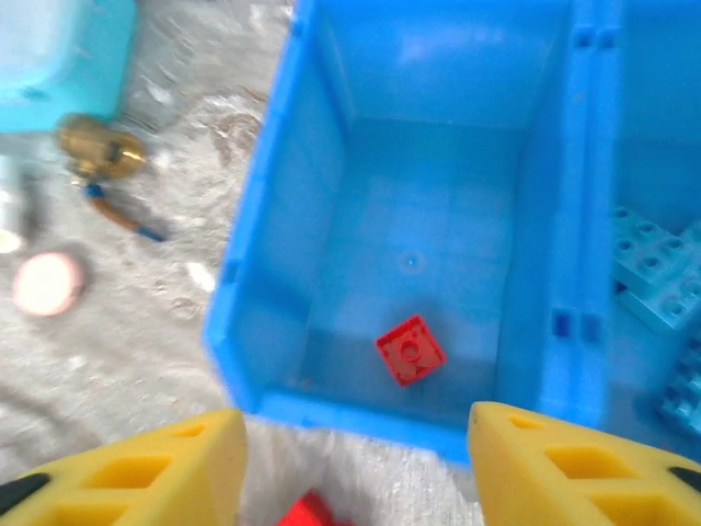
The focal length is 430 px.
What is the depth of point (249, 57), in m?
0.373
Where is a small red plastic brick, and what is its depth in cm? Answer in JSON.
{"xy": [410, 350], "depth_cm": 26.2}
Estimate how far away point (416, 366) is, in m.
0.259
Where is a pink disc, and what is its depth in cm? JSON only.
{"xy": [49, 278], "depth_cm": 32.0}
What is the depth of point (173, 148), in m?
0.359
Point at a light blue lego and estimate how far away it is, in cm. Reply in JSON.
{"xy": [651, 256], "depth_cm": 22.8}
